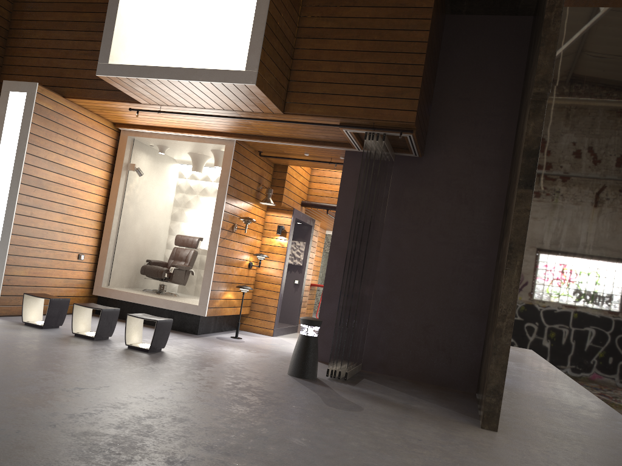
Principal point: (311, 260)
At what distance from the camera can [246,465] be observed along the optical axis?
3202 millimetres

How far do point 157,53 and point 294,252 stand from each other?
4.87 metres

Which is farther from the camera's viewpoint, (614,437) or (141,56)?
(141,56)

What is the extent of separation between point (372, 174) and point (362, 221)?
574 millimetres

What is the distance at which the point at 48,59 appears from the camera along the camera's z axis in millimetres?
7570

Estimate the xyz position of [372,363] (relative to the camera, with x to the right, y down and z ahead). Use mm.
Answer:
(843, 1427, 7426)

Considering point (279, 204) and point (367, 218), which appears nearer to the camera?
point (367, 218)

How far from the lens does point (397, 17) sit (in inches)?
246

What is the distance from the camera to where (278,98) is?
6331 millimetres

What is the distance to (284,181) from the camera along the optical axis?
9.67m

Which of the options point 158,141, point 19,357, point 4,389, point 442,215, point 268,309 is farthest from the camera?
point 268,309

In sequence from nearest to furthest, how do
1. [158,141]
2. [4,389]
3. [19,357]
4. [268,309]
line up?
[4,389], [19,357], [158,141], [268,309]

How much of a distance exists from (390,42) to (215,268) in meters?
4.01

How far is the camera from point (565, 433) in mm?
5492

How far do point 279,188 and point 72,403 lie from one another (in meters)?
6.37

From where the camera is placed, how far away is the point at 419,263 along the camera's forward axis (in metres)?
7.35

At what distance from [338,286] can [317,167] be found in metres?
2.69

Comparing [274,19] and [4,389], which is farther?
[274,19]

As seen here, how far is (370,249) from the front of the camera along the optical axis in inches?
259

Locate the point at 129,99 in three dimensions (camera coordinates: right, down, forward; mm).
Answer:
(-2412, -2139, 7155)

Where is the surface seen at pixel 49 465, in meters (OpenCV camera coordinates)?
(-1.34, 1.05, 2.75)

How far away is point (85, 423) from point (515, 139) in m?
5.96

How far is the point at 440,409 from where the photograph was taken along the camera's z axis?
569 cm
